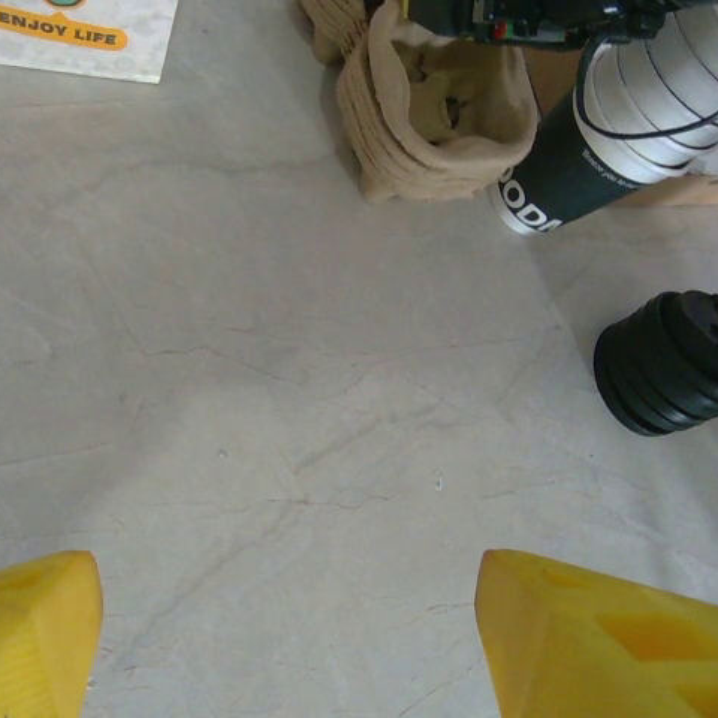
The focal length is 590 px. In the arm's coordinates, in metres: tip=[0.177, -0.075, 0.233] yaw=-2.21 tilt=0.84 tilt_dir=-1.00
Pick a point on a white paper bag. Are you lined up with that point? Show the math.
White paper bag: at (8, 24)
Spot straight below the gripper: (125, 564)
Error right in the picture ≈ -0.085 m
Error up in the picture ≈ 0.273 m
Picture right, in the arm's axes = (cos(yaw), sin(yaw)) = (cos(-2.21), sin(-2.21)) = (-0.597, -0.803)
Picture up, in the arm's axes = (-sin(yaw), cos(yaw)) = (0.803, -0.597)
Move = error right × picture right + error up × picture up = -0.085 × (-0.597, -0.803) + 0.273 × (0.803, -0.597) = (0.270, -0.095) m
Target = tip + move = (0.177, -0.075) + (0.270, -0.095) = (0.447, -0.170) m
Distance to move = √(0.270² + (-0.095)²) = 0.286 m
Lined up (within 0.02 m)? 0.286 ≥ 0.02, so no
